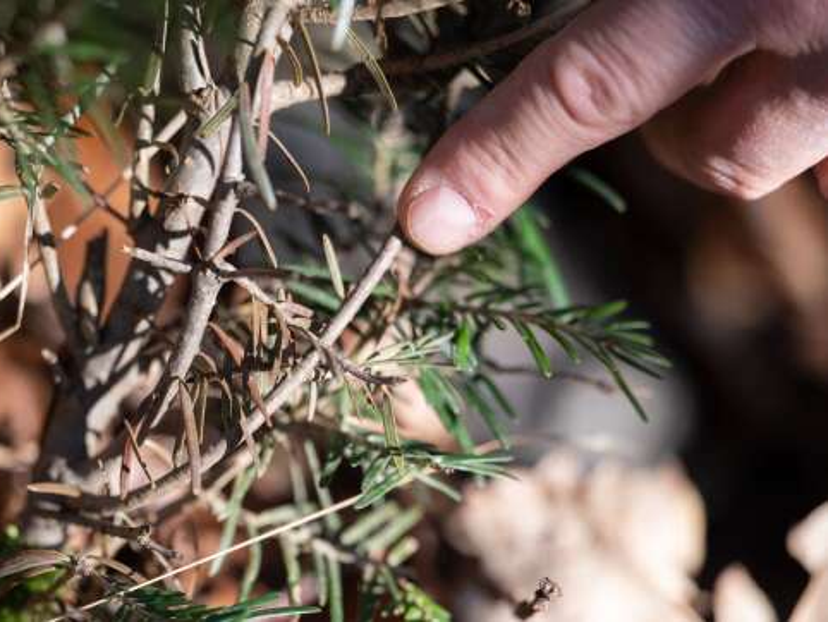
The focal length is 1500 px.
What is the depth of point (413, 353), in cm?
30.8
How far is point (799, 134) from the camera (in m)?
0.345
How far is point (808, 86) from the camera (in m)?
0.329
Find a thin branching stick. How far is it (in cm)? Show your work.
Position in the image: (273, 394)
Opposite edges: (102, 514), (401, 250)
Apparent span = √((401 − 102)² + (514 − 250)²) = 399 px
Actual span ≈ 7.9 cm
Depth = focal length × actual span / apparent span = 1500 × 7.9 / 399 = 29.7 cm
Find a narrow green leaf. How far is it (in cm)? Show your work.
Position in the image: (255, 152)
Opposite edges: (239, 88), (270, 208)
Apparent span = √((270 − 239)² + (208 − 88)²) = 124 px
Actual span ≈ 2.1 cm
Depth = focal length × actual span / apparent span = 1500 × 2.1 / 124 = 25.4 cm
